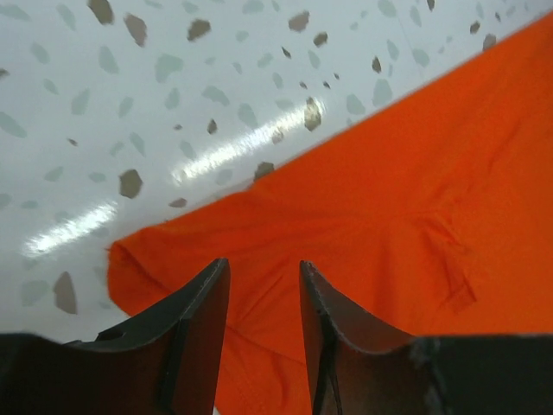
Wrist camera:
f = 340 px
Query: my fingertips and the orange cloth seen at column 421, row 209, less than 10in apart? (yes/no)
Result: yes
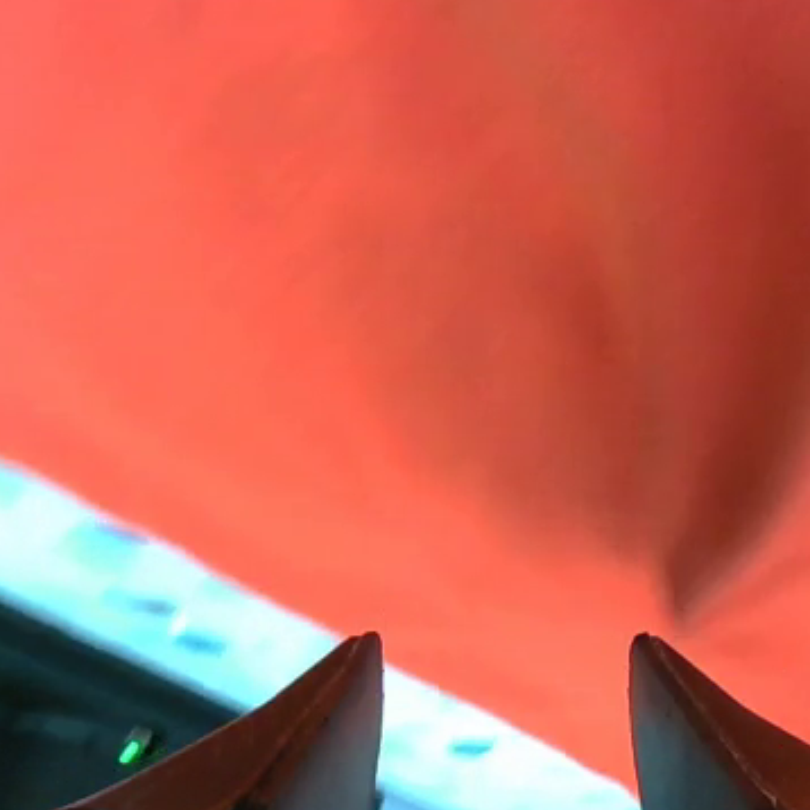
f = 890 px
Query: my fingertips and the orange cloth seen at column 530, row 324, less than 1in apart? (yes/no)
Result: no
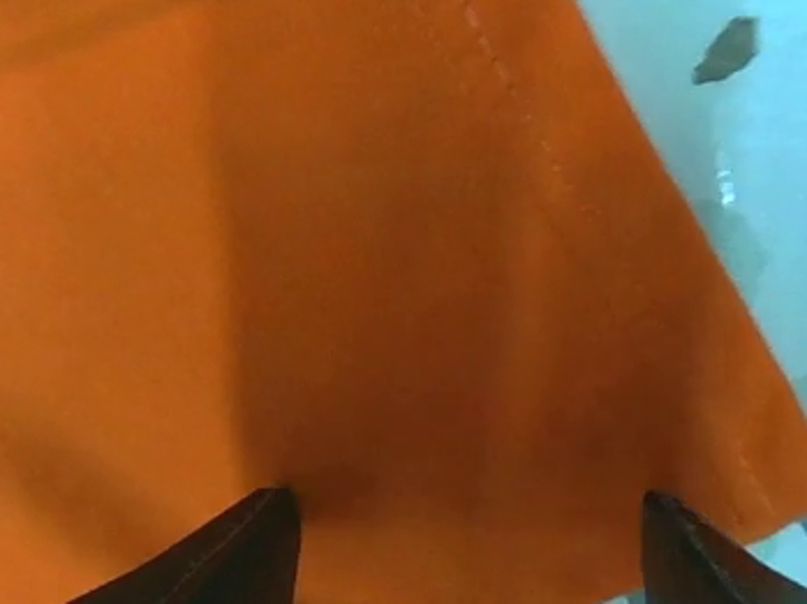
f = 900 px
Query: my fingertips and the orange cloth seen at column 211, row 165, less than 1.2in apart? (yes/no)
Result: no
